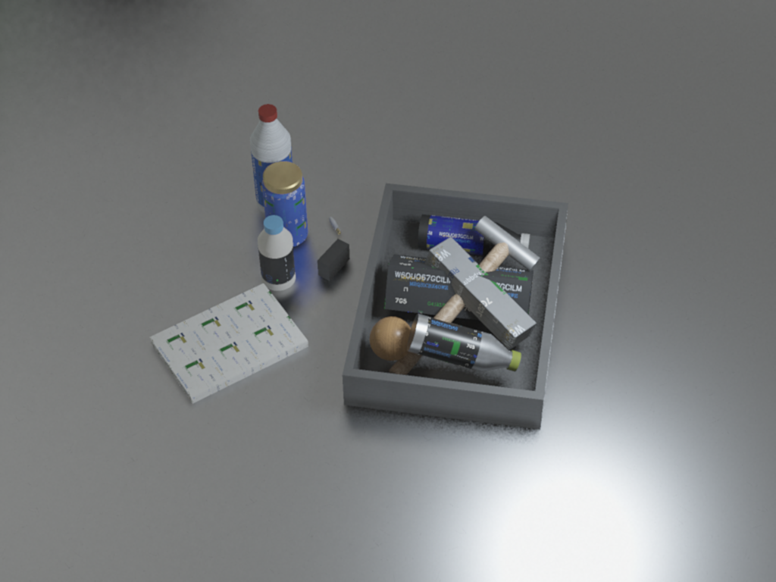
Please compute the straight-line distance between the surface at (614, 230) and the block at (333, 259).
Answer: 47cm
Could you estimate how far the bottle at (276, 255) is from the camera?
Answer: 257cm
What distance is the jar at (286, 198) from the camera at?
Answer: 260cm
does the camera sit more than 600cm from the surface at (614, 230)
Answer: no
Estimate the distance from the camera to the block at (333, 259).
Answer: 263cm
How far away does the ball at (390, 338) sit from the point where this was shot?
Answer: 245cm
